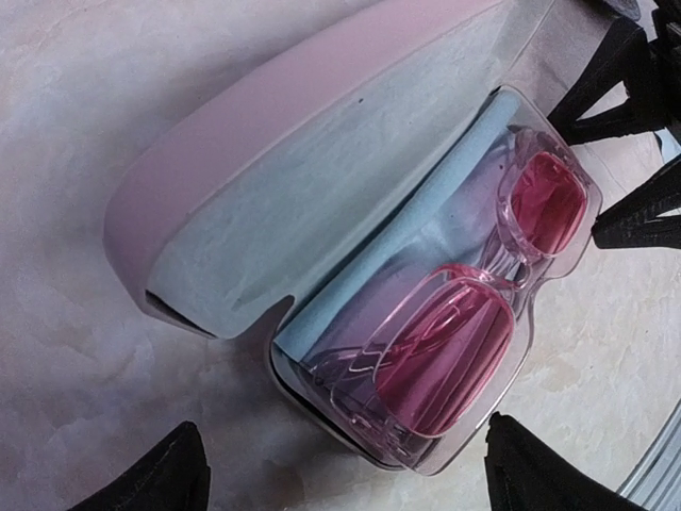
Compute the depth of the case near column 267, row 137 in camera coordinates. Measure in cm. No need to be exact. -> 5 centimetres
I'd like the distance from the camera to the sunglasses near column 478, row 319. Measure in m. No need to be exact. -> 0.11 metres
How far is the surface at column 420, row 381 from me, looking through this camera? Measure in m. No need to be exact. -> 0.10 metres
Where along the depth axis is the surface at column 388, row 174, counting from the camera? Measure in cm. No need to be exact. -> 12 centimetres
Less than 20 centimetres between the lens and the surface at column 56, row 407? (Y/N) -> Y
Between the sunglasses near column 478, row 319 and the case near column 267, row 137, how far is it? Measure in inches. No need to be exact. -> 3 inches
